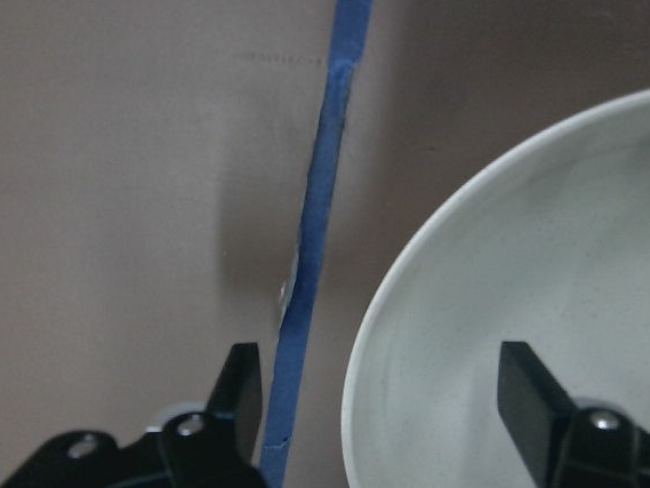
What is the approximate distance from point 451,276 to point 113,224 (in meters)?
0.113

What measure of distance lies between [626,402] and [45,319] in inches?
8.27

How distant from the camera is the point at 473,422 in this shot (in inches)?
7.76

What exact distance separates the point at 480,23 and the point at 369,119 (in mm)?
42

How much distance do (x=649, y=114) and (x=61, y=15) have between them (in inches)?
6.82

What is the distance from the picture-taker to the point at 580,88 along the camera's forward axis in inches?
6.24

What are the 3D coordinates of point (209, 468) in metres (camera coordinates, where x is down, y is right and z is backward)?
(0.037, -0.019, -0.089)

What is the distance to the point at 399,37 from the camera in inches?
6.14

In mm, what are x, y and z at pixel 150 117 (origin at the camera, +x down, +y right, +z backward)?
(-39, -54, -165)

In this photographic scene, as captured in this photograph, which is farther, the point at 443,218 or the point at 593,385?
the point at 593,385

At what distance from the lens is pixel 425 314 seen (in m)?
0.181

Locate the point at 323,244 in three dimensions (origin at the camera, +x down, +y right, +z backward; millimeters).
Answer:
(0, 0, -177)

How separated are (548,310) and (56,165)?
169mm

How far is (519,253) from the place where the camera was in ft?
0.577

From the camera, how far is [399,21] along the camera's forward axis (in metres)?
0.155

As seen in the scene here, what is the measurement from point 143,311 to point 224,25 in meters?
0.098

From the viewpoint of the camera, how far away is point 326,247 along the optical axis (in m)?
0.177

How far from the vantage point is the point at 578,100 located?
0.160 meters

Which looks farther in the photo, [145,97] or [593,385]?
[593,385]

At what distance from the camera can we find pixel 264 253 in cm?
17.8

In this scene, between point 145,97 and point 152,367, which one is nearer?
point 145,97
